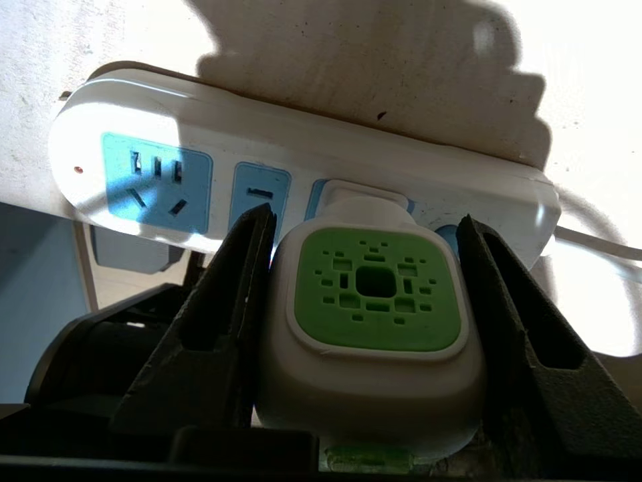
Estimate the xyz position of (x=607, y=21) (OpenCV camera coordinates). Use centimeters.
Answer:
(8.7, -6.7, 12.9)

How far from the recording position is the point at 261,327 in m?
0.09

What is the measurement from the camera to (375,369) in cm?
7.6

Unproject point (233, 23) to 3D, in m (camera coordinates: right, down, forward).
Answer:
(-0.028, -0.070, 0.139)

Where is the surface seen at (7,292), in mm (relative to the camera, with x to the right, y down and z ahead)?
(-684, 113, 950)

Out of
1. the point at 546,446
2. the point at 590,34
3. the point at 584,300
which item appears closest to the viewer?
the point at 546,446

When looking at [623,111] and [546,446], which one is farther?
[623,111]

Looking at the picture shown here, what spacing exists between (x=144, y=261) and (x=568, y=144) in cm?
86.1

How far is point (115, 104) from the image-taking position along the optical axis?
0.13 meters

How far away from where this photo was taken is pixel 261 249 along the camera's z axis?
0.319ft

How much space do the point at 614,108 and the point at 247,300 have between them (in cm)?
14.4

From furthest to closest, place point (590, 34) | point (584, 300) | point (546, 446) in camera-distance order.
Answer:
point (584, 300), point (590, 34), point (546, 446)

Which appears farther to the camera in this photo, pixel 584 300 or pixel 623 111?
pixel 584 300

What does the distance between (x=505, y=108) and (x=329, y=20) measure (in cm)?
6.8

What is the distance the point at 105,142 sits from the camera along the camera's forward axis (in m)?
0.14

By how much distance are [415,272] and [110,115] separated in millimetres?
105

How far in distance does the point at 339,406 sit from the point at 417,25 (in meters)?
0.12

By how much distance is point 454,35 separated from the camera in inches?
5.39

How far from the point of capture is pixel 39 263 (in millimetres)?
1039

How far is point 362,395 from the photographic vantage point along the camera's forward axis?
73 mm

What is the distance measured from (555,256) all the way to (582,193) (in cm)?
3.3

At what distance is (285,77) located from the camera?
14.9 centimetres
